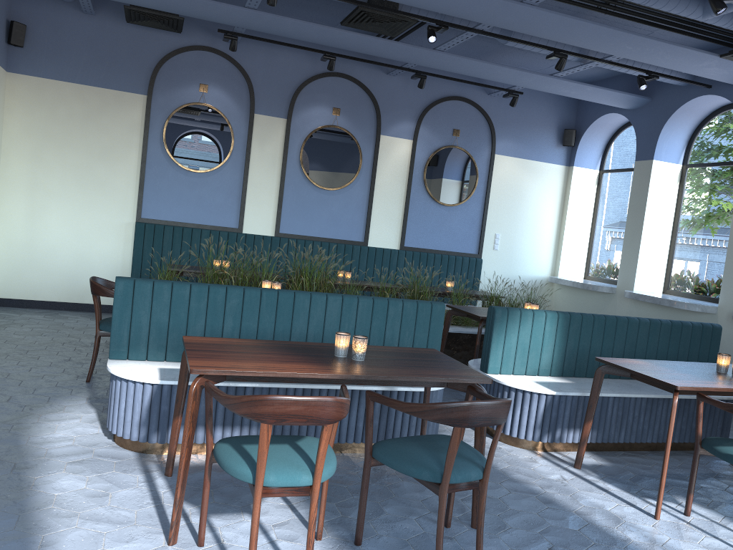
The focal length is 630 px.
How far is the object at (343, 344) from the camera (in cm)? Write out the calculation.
Opposite edges: (343, 332), (340, 357)
Real span ≈ 13.3 cm
Span in the image = √((343 − 340)² + (357 − 332)²) = 25 px
Depth = focal length × real span / span in the image = 630 × 13.3 / 25 = 335.2 cm
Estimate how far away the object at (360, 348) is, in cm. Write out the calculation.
Opposite edges: (361, 335), (358, 361)
Real span ≈ 13.0 cm
Span in the image = √((361 − 358)² + (361 − 335)²) = 26 px
Depth = focal length × real span / span in the image = 630 × 13.0 / 26 = 315.0 cm
